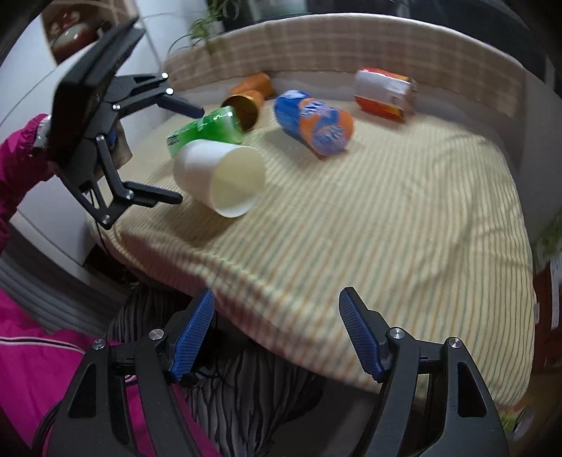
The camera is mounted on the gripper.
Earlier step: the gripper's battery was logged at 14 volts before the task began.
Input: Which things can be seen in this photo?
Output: In view are a striped cloth-covered surface, a white cup-like object, a green can-like object, a brown cylindrical object, a blue and orange can, a red and white cylindrical object, black gripper parts, some bright pink clothing and a plant.
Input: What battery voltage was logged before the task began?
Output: The battery was logged at 14 volts.
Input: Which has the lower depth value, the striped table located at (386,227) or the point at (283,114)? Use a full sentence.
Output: Between the striped table located at (386,227) and the point at (283,114), the lens is nearest to the striped table located at (386,227).
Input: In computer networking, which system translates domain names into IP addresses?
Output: DNS (Domain Name System)
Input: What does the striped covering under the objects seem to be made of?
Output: It seems to be made of fabric.
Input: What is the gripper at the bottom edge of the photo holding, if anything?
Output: Nothing
